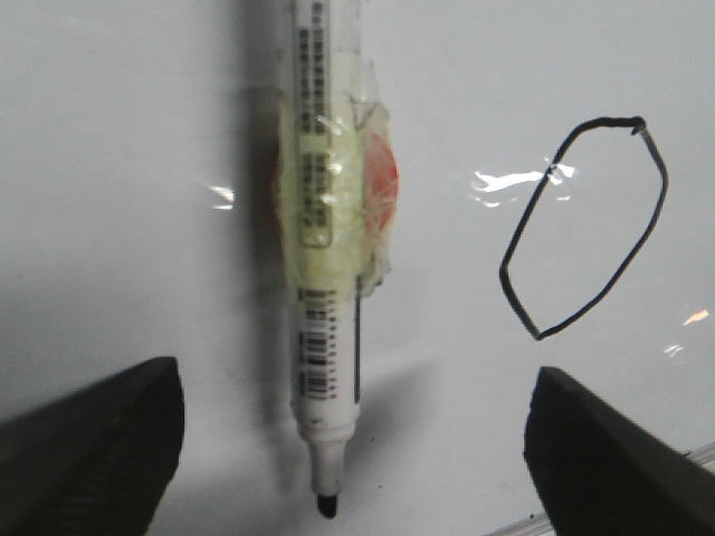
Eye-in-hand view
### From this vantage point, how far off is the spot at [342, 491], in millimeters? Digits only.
163

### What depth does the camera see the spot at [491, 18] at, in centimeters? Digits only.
14

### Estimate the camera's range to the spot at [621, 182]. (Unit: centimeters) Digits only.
18

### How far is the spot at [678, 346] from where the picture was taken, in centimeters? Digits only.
22

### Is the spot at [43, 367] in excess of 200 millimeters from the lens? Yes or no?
no

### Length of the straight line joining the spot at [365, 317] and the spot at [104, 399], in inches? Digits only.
3

